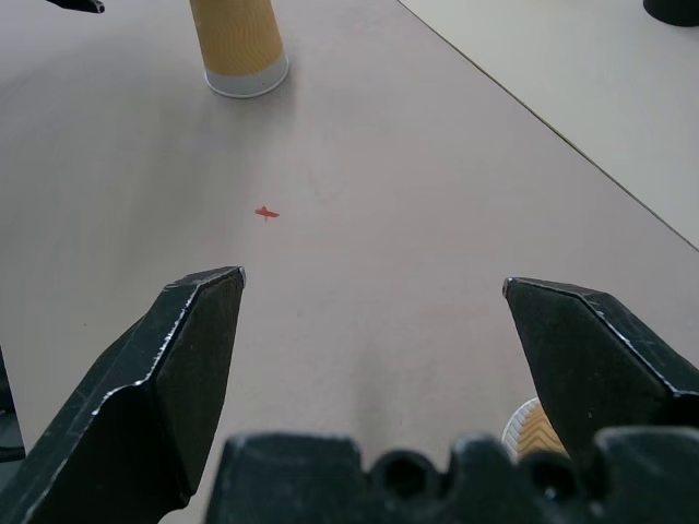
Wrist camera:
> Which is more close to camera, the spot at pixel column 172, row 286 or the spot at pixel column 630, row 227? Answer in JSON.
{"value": "spot at pixel column 172, row 286"}
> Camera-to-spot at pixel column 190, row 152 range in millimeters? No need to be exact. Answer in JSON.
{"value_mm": 335}
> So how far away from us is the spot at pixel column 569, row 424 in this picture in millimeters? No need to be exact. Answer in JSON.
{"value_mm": 76}
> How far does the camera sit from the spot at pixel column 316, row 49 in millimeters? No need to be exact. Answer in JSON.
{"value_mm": 404}
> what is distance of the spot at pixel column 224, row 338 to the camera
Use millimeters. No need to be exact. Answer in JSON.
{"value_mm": 85}
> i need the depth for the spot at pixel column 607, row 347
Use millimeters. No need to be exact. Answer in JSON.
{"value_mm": 67}
